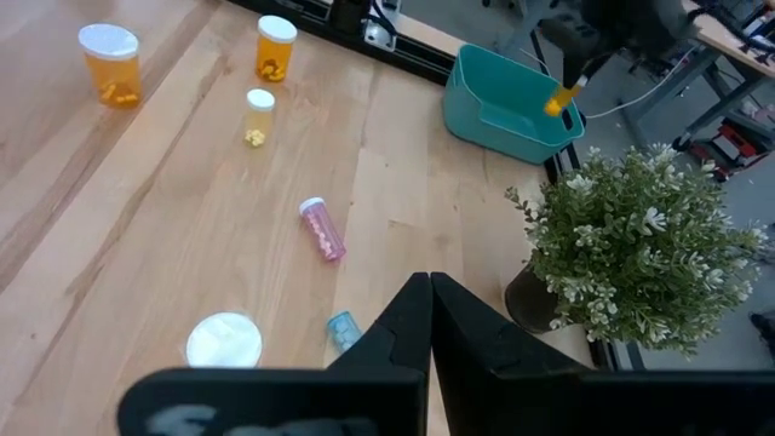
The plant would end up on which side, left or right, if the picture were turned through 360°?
Right
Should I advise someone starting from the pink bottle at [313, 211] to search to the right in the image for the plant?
Yes
